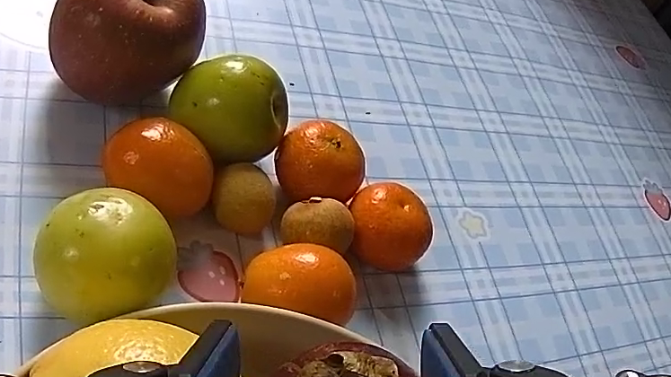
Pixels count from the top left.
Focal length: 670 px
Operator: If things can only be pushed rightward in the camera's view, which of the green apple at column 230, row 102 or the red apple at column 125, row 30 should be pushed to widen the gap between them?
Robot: The green apple.
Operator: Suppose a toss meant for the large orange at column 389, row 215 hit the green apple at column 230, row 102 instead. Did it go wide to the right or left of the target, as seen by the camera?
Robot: Left.
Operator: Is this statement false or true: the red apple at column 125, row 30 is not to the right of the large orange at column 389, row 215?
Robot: True.
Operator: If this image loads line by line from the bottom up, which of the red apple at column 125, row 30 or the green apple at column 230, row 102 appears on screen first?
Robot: The green apple.
